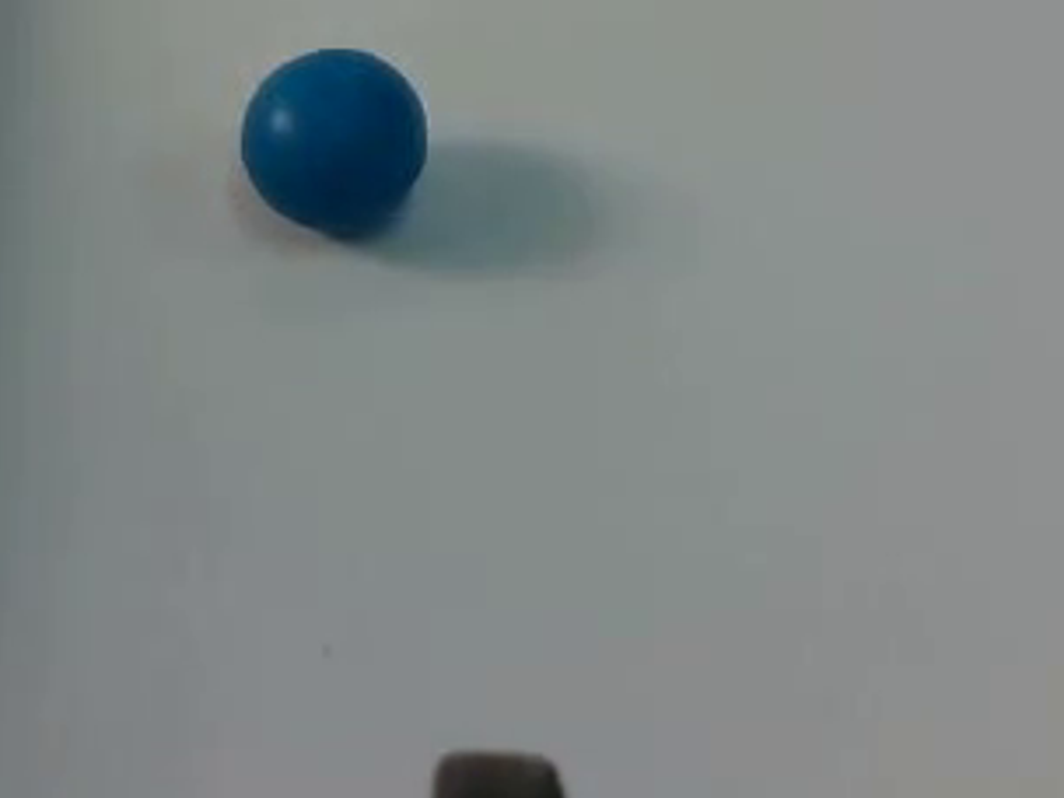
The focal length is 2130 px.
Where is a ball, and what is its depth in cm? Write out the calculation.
Location: (334, 138)
Opposite edges: (294, 221), (377, 55)
Span in the image = sqrt((377 - 294)^2 + (221 - 55)^2) = 186 px
Physical span: about 4.4 cm
Distance = focal length * physical span / span in the image = 2130 * 4.4 / 186 = 50.4 cm
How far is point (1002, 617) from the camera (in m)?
0.45
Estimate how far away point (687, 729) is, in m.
0.43
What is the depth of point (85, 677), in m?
0.44
